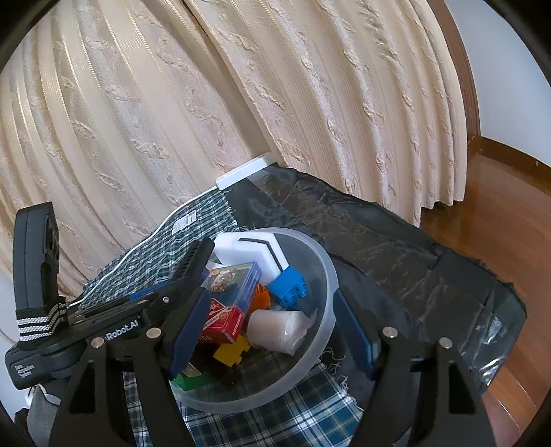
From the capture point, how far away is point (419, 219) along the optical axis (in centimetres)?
92.1

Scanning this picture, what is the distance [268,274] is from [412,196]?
94.8 cm

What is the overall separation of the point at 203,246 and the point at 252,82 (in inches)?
19.96

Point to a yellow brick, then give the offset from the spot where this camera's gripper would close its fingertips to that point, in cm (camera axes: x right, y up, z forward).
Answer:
(231, 354), offset (-3.7, -6.8, 3.2)

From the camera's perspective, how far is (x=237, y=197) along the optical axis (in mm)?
493

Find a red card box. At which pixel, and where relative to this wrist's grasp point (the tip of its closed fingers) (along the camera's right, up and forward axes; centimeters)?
(224,322), offset (-3.8, -3.1, 2.1)

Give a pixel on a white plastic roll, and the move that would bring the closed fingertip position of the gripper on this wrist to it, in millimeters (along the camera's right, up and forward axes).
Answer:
(276, 330), offset (2, -40, 27)

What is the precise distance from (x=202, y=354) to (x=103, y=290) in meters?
0.525

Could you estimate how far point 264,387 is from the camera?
5.93 inches

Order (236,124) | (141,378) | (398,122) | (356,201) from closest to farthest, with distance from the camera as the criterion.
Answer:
(141,378), (356,201), (236,124), (398,122)

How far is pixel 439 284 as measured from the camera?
0.476 ft

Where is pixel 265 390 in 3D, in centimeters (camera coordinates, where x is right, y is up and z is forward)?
(-0.5, -11.0, 12.0)

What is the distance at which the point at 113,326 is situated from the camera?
0.079m

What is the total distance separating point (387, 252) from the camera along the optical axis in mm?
205

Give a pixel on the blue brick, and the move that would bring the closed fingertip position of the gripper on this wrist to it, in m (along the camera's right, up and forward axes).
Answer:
(289,287), offset (0.016, -0.013, 0.063)

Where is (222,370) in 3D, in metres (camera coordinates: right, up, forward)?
(-0.046, -0.125, 0.162)

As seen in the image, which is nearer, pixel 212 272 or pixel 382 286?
pixel 382 286

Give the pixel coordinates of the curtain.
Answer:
[207,102]

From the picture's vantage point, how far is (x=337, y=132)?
521mm

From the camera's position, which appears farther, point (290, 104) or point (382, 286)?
point (290, 104)

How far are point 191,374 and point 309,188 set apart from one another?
344mm

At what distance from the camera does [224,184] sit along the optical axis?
584mm
